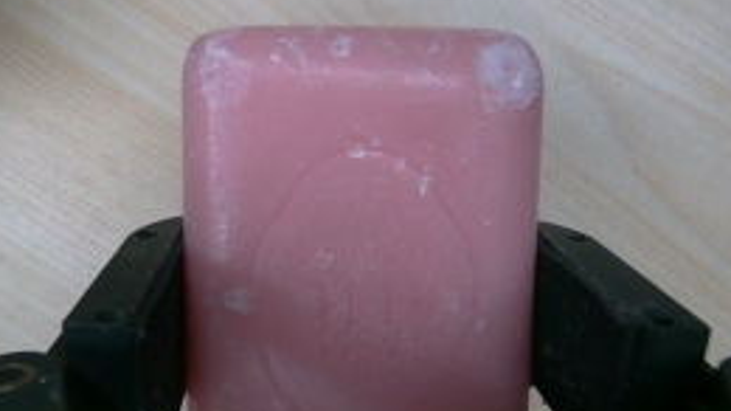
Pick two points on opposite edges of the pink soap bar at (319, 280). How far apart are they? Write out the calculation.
Actual size: about 4.7 cm
Opposite edges: (189, 280), (532, 280)
Apparent size = 532 - 189 = 343 px
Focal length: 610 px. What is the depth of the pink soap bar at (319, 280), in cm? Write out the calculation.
Distance = focal length * actual size / apparent size = 610 * 4.7 / 343 = 8.4 cm
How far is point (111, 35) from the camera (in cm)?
16.5
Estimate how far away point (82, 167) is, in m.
0.168
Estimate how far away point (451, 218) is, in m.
0.080
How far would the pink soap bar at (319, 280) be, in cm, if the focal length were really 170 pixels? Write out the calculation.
Distance = focal length * actual size / apparent size = 170 * 4.7 / 343 = 2.3 cm
